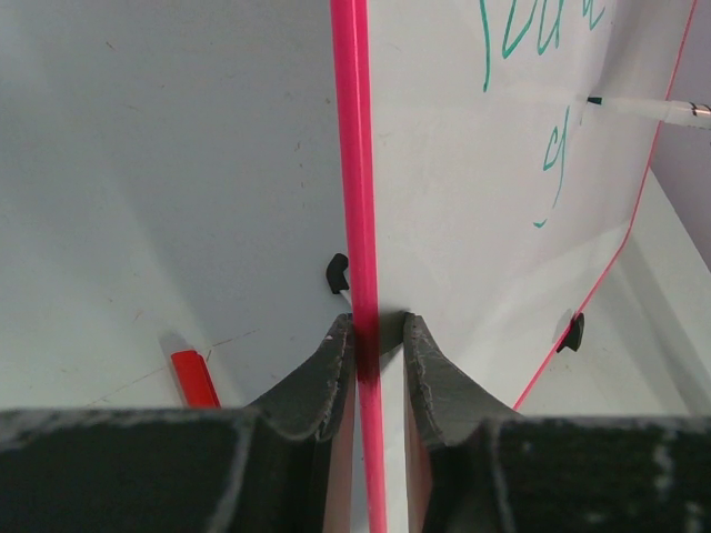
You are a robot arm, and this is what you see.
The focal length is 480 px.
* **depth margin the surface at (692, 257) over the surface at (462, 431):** 0.591 m
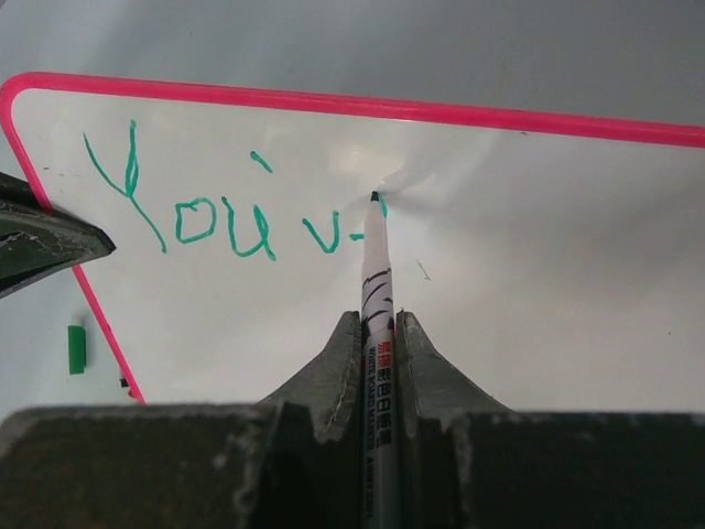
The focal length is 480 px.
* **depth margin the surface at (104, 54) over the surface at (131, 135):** 0.268 m
